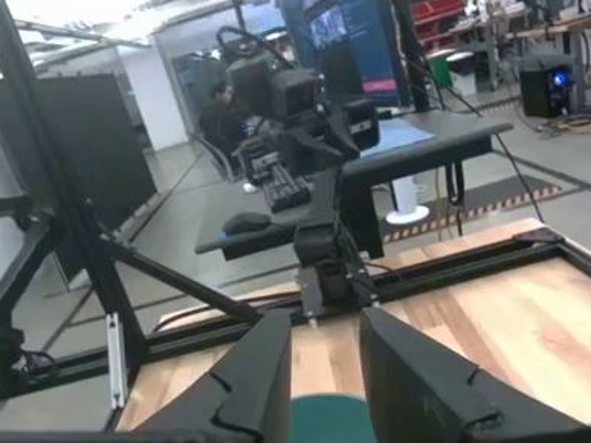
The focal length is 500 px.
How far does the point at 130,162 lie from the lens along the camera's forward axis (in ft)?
15.953

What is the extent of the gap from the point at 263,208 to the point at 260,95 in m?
0.697

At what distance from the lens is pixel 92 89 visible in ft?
14.631

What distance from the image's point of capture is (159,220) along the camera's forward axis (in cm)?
502.8

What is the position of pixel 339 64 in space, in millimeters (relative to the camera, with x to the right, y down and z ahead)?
(105, -376, 1212)

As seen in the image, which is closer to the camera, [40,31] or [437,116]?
[437,116]

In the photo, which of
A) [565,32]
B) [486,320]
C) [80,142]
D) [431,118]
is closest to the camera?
[486,320]

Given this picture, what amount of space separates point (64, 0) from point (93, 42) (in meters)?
0.441

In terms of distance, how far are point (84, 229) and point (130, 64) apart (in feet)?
16.011

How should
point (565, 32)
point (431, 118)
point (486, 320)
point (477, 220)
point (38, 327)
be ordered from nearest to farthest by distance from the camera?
point (486, 320), point (431, 118), point (477, 220), point (38, 327), point (565, 32)

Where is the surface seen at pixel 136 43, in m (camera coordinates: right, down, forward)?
(-1.620, -1.806, 5.027)

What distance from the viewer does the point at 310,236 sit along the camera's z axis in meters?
0.792

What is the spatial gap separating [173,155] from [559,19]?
4.009 metres

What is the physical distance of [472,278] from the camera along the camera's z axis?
2.711ft

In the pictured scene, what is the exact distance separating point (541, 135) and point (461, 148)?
149.29 inches

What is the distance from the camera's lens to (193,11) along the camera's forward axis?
504.9 cm

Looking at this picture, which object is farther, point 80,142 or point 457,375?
point 80,142

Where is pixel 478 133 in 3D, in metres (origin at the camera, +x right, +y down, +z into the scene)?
(0.419, -0.201, 1.160)

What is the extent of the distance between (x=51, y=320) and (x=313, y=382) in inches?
128.62

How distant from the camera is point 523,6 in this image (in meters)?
5.003

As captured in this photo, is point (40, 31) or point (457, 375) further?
point (40, 31)

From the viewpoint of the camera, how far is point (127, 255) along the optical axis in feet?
2.569

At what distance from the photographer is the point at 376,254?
3.658ft
